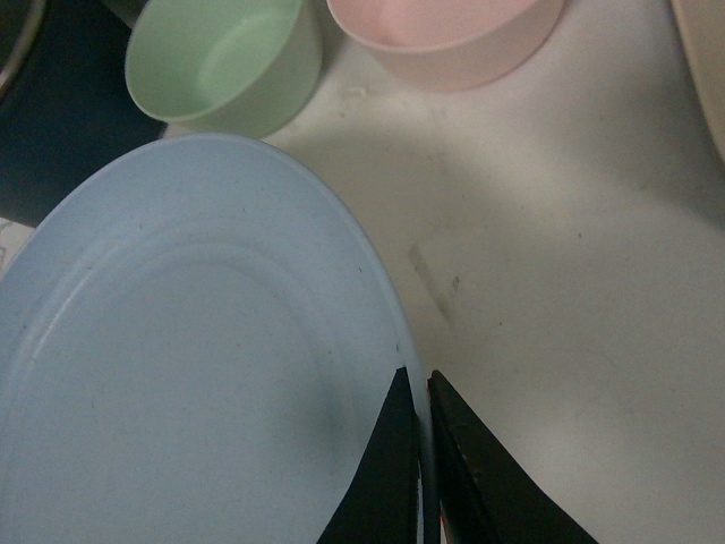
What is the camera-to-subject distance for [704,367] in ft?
0.502

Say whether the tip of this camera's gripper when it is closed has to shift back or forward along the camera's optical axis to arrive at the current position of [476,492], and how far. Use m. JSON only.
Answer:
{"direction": "back", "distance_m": 0.037}

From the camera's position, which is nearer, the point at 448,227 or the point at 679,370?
the point at 679,370

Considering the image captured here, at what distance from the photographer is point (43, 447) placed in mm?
174

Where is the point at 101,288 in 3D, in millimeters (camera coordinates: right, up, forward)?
(-108, -5, 185)

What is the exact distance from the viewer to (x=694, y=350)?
6.12 inches

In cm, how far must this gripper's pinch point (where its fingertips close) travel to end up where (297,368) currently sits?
4.4

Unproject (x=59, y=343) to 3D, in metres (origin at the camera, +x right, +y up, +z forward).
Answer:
(-0.127, -0.028, 0.187)

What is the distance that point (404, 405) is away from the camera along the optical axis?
8.4cm

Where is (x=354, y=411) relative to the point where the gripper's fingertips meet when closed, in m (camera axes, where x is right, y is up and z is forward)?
(-0.010, -0.014, 0.022)

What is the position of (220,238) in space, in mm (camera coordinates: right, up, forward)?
(-51, 14, 160)

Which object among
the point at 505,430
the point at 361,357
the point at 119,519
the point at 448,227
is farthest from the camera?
the point at 448,227

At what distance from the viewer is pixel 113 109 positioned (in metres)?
0.267

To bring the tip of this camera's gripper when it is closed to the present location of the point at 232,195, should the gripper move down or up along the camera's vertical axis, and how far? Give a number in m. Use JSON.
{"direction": "up", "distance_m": 0.050}

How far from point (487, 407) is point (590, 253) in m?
0.074

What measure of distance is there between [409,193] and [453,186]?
0.021 meters

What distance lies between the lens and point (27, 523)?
0.165m

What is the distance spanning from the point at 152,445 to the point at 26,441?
0.234ft

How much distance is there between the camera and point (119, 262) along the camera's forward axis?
18.3cm

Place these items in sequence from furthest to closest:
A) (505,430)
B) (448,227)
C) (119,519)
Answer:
(448,227), (505,430), (119,519)

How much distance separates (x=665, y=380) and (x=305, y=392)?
0.411 feet

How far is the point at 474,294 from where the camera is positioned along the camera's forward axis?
0.193 meters

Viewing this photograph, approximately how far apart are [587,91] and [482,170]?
0.056m

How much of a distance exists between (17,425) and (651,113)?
0.952 ft

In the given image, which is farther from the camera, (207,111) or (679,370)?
(207,111)

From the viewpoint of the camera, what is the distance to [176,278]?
16.9 centimetres
